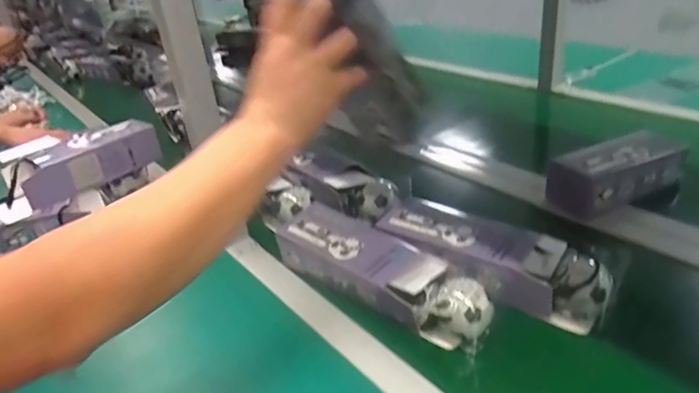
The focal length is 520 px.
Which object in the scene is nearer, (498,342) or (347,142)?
(498,342)

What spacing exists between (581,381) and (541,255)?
1.013 feet

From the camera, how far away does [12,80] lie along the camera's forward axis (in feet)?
6.437

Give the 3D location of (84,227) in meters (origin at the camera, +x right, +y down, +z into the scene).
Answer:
(-0.199, 0.023, 0.393)

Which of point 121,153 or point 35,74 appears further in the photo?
point 35,74

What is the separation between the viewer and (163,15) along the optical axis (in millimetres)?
641

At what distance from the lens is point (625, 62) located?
130.5 centimetres

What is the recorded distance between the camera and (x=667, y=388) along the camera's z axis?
74.8 cm

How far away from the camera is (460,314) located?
21.58 inches

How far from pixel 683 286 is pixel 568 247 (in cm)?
28.7

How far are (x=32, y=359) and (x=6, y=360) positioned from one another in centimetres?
1.6

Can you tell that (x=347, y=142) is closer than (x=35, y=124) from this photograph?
Yes

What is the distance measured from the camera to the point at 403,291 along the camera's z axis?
1.875 feet

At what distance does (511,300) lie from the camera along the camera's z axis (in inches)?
23.20

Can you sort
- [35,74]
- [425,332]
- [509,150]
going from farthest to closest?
[35,74], [509,150], [425,332]

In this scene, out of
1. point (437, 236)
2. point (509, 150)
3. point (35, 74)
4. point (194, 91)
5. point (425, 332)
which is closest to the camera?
point (425, 332)

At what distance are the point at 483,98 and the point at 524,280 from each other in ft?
2.314

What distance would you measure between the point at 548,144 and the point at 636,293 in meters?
0.548

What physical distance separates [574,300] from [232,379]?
0.396m

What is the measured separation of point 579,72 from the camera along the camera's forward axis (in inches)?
51.14

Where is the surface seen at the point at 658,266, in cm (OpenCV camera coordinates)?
(45.7, 10.4, 77.3)

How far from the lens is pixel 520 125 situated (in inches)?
49.03

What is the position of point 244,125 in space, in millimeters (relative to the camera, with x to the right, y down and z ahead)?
(-98, -66, 485)
